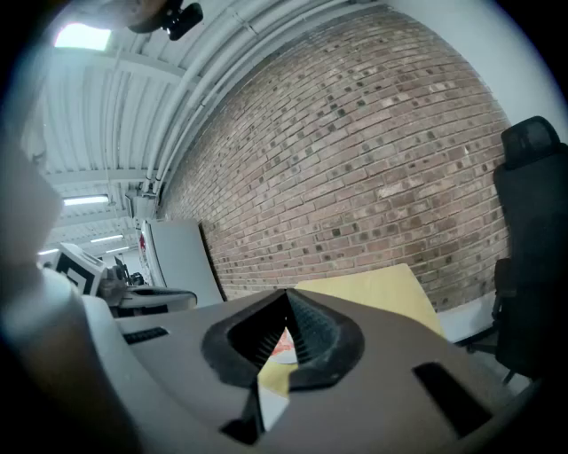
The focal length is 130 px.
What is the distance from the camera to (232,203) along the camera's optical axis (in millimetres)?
1082

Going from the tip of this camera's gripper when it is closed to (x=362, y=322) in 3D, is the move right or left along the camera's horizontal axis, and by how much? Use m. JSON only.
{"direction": "right", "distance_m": 0.046}

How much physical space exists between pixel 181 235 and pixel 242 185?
894 mm

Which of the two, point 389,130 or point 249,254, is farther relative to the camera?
point 249,254

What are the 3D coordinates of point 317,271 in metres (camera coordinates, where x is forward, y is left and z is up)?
(0.765, -0.193, -0.294)

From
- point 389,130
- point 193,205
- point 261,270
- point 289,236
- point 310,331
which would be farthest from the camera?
point 193,205

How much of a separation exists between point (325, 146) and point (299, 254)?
2.096ft

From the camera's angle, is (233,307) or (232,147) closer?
(233,307)

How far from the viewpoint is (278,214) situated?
85.5 cm

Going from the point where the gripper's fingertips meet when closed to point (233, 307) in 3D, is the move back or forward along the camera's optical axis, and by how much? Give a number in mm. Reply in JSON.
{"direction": "back", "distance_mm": 34}

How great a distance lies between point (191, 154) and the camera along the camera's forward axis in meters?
1.47

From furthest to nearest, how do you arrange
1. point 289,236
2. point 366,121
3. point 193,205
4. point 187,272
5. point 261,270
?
point 193,205, point 187,272, point 261,270, point 289,236, point 366,121

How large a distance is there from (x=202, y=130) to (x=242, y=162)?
0.98 m

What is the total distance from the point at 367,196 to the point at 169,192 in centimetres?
315.3

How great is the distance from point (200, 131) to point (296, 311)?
203.1 centimetres

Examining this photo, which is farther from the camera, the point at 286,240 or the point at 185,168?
the point at 185,168

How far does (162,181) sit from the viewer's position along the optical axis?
2000 millimetres

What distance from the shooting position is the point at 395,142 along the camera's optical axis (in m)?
0.47

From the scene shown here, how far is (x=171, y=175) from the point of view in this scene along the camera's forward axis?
2.02 meters

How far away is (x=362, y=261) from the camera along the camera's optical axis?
62.5cm

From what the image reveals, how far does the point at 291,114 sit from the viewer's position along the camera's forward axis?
0.71 metres

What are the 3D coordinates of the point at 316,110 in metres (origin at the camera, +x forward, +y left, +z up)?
(0.629, -0.181, 0.654)

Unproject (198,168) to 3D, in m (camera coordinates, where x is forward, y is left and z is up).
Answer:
(1.366, 1.035, 0.657)

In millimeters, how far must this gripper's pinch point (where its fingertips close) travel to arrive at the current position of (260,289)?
1081

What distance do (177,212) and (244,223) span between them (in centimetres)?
181.5

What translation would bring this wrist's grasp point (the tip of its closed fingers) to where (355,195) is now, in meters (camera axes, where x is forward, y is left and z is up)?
(0.502, -0.354, 0.189)

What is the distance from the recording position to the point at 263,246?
3.143 feet
